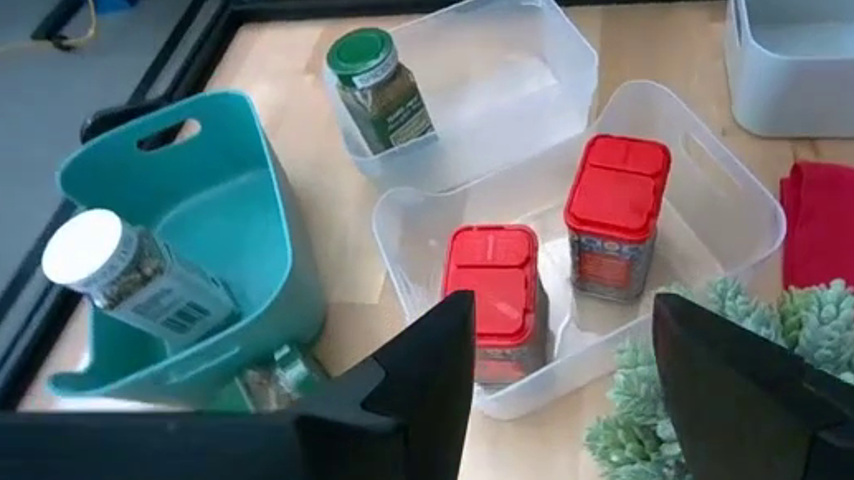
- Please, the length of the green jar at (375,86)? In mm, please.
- 82mm
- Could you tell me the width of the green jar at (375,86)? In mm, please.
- 51mm
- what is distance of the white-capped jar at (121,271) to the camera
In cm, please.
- 29.2cm
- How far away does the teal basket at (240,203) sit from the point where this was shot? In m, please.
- 0.432m
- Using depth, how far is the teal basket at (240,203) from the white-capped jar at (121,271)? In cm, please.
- 14.6cm
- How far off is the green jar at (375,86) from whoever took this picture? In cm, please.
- 34.5cm
